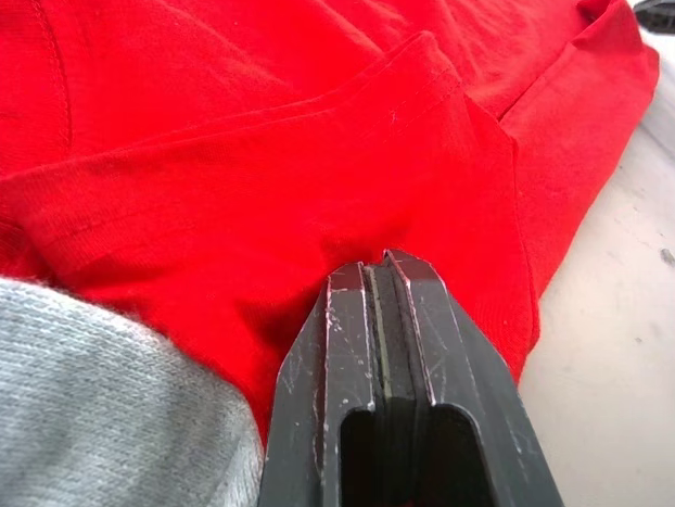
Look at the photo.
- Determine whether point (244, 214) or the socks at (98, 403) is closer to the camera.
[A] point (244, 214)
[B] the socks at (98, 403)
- B
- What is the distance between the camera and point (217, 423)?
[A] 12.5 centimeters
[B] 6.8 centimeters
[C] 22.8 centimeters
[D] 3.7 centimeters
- B
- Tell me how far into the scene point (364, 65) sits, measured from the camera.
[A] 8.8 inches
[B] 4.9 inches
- B
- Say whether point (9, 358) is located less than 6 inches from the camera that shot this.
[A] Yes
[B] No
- A
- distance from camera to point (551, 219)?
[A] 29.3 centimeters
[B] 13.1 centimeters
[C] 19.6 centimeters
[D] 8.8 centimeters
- B
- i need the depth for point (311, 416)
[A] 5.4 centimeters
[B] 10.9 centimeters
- A
